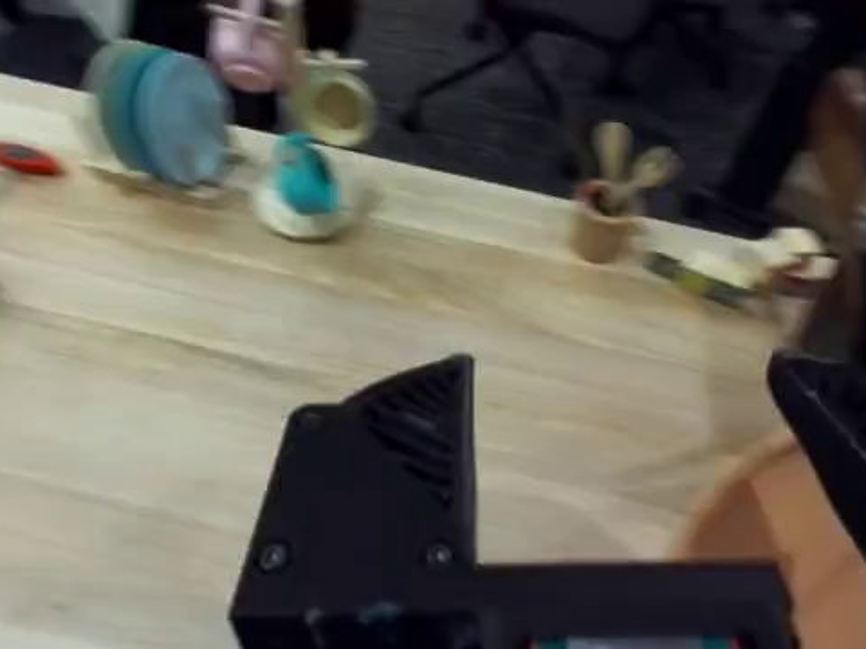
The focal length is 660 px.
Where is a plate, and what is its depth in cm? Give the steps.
Pixel: (181, 100)
Endpoints: (181, 54), (181, 184)
Apparent size = 184 - 54 = 130 px
Physical size ≈ 11.6 cm
Distance from the camera = focal length · physical size / apparent size = 660 · 11.6 / 130 = 58.9 cm
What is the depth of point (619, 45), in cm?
191.2
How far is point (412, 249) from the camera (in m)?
0.645
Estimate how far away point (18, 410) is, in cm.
50.8
